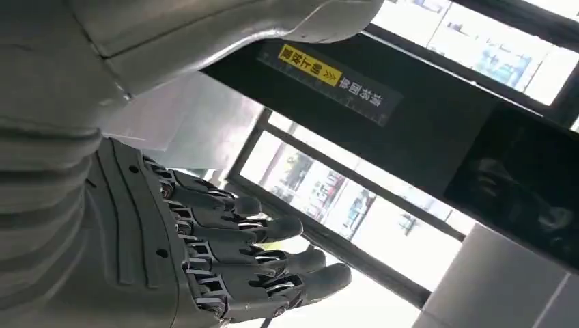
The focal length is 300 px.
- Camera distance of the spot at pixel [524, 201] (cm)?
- Depth: 35.9 cm.
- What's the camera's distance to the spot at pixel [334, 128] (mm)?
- Close to 417 mm.
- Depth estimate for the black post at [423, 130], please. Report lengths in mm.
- The depth is 387 mm.
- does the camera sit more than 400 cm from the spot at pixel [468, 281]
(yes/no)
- No.
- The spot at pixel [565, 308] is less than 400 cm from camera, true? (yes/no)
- Yes.
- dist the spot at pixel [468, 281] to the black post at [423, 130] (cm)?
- My estimate is 249.4 cm.
